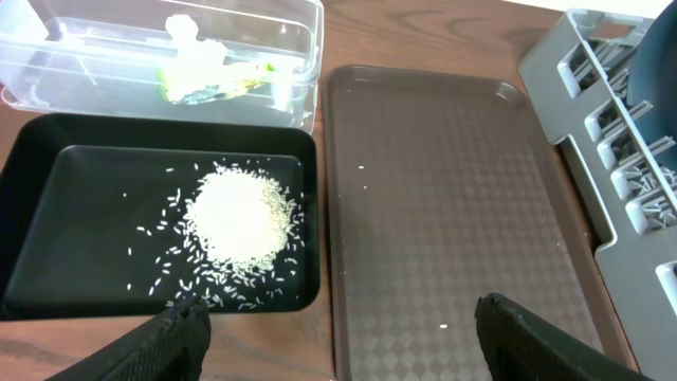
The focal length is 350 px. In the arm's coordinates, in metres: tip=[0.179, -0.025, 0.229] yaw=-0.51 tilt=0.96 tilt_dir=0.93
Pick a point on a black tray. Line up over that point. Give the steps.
Black tray: at (88, 183)
Spot straight below the gripper: (285, 355)
Offset right in the picture ~ -0.205 m
Offset up in the picture ~ 0.147 m
Picture right, in the arm's axes = (cos(yaw), sin(yaw)) = (cos(-0.51), sin(-0.51)) = (0.873, -0.488)
Picture up, in the arm's axes = (-sin(yaw), cos(yaw)) = (0.488, 0.873)
Move = offset right * picture right + offset up * picture up = -0.205 * (0.873, -0.488) + 0.147 * (0.488, 0.873) = (-0.107, 0.228) m
New position = tip + move = (0.179, -0.025) + (-0.107, 0.228) = (0.072, 0.203) m
Distance to move = sqrt((-0.107)**2 + 0.228**2) = 0.252 m
Already lined up (within 0.02 m)? 0.252 >= 0.02, so no
